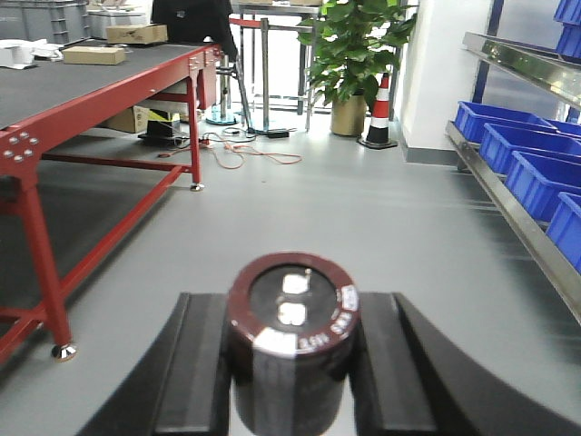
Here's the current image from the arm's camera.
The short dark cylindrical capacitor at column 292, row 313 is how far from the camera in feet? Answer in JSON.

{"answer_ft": 0.3}

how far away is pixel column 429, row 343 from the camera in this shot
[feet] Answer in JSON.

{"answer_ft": 0.3}

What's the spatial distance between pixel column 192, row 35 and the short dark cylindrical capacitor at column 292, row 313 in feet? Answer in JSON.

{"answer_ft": 9.2}

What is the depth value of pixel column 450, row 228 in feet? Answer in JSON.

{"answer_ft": 7.6}

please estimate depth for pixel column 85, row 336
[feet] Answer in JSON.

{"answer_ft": 5.2}

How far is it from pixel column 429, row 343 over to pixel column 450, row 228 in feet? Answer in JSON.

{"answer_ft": 7.7}

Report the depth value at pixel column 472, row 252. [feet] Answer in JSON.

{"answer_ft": 6.9}

